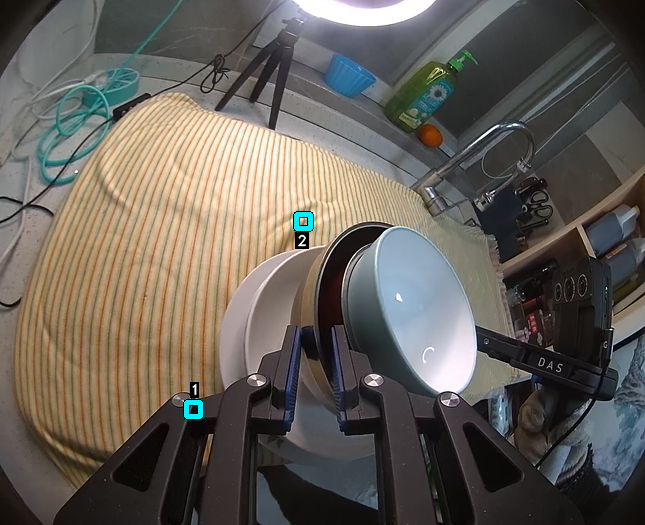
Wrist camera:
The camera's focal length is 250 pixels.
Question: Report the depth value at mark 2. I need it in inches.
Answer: 11 inches

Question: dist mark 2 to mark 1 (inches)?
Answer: 10 inches

